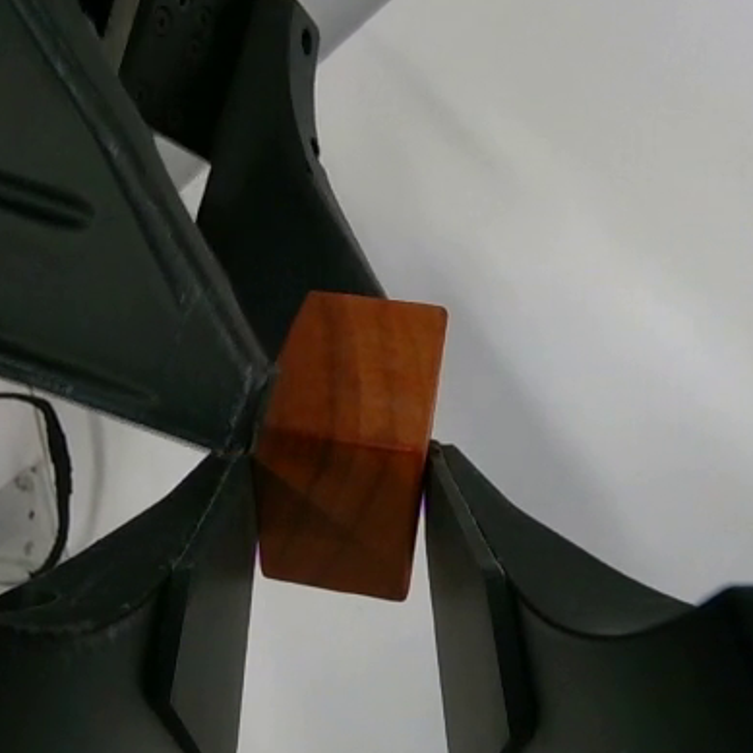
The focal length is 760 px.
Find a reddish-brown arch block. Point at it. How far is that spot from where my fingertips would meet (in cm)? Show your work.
Where the fingertips would meet: pixel (336, 466), depth ≈ 14.9 cm
Reddish-brown arch block: pixel (347, 424), depth ≈ 12.7 cm
Forward = object depth - fingertip depth = 12.7 - 14.9 = -2.2 cm
Right of the fingertips ≈ 0.2 cm
Down from the fingertips ≈ -1.0 cm
Straight-line distance = √(forward² + right² + down²) = √((-2.2)² + 0.2² + (-1.0)²) = 2.4 cm
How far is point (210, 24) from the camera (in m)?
0.194
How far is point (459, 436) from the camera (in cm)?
42.1
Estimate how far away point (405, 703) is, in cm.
38.2
